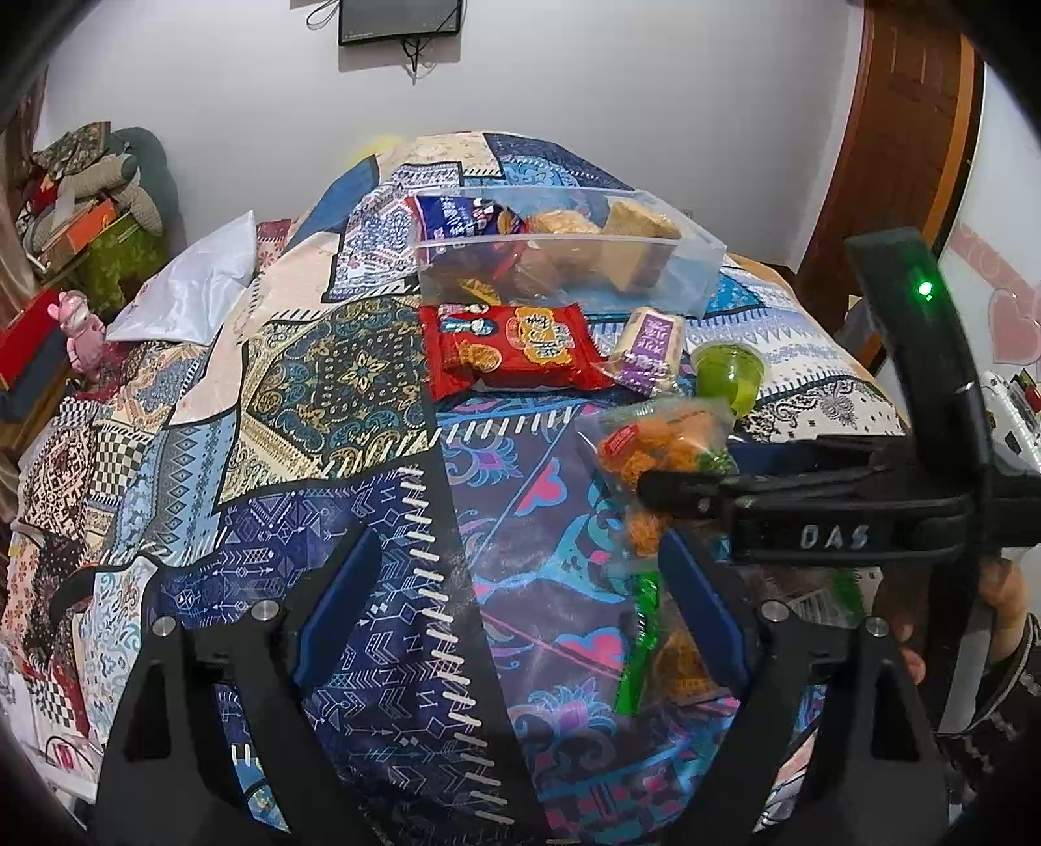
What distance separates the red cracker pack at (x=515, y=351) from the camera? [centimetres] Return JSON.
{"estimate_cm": 24.8}
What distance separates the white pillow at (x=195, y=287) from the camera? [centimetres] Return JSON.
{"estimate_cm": 60.2}
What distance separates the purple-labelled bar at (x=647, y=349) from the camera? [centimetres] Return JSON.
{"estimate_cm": 24.3}
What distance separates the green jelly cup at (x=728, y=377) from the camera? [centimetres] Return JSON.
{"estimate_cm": 23.3}
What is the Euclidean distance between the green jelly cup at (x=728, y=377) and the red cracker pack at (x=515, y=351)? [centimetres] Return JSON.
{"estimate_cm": 13.9}
